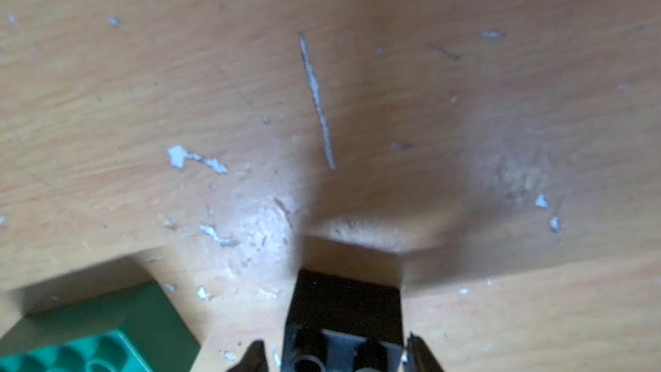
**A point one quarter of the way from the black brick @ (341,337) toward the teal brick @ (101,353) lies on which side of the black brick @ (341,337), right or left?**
left

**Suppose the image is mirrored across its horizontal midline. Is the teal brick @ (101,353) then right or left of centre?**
left

